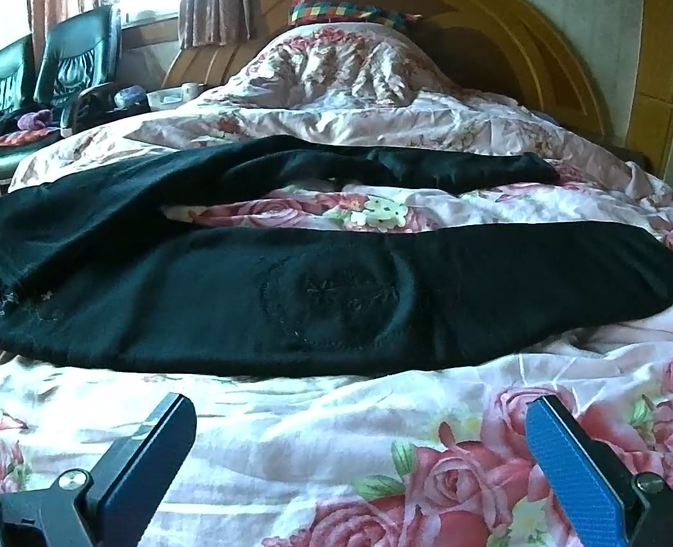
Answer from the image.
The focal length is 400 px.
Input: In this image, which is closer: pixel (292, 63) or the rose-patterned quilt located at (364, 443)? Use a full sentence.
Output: Depth-wise, of pixel (292, 63) and the rose-patterned quilt located at (364, 443), the nearer is the rose-patterned quilt located at (364, 443).
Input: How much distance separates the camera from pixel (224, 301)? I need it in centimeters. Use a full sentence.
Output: In camera coordinates, pixel (224, 301) has a depth of 31.3 cm.
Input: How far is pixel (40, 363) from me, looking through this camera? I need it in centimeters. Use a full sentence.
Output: Pixel (40, 363) has a depth from the camera of 24.0 cm.
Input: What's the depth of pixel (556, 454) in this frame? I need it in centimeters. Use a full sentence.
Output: The camera sees pixel (556, 454) at a depth of 8.4 cm.
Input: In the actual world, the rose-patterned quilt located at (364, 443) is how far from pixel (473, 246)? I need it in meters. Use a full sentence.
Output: Going straight from the rose-patterned quilt located at (364, 443) to pixel (473, 246) covers 0.247 m.
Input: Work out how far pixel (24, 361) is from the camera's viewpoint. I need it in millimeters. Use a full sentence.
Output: The depth of pixel (24, 361) is 238 mm.
